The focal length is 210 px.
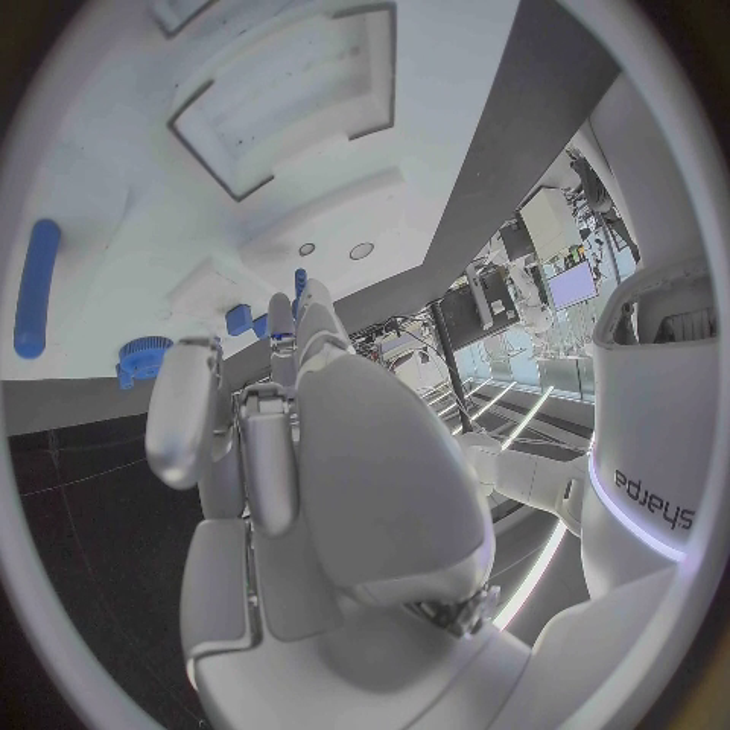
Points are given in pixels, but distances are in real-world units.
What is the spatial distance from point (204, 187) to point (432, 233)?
20.0 centimetres

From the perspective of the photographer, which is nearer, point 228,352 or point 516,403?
point 228,352

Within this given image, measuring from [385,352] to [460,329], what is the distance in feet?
2.127

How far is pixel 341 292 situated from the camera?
0.248 meters

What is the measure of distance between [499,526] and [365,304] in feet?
11.649

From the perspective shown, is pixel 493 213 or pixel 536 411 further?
pixel 536 411

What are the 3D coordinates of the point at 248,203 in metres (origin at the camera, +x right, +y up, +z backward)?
(-0.055, 0.065, -0.083)

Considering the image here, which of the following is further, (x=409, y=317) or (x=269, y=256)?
(x=409, y=317)

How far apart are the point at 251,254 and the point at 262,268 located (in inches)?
0.66

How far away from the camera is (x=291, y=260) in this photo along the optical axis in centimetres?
14.1

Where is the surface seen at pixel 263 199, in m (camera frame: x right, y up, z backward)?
(-0.047, 0.067, -0.085)

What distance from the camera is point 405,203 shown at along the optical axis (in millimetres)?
130

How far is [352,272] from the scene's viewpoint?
204mm

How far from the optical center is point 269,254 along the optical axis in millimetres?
126

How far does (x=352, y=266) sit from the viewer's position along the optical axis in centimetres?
19.1

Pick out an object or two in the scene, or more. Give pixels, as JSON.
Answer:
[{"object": "gear", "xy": [142, 361]}, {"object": "small blue peg", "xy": [300, 279]}]

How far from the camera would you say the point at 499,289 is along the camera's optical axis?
123.0cm

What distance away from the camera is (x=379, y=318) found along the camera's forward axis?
52.1 centimetres
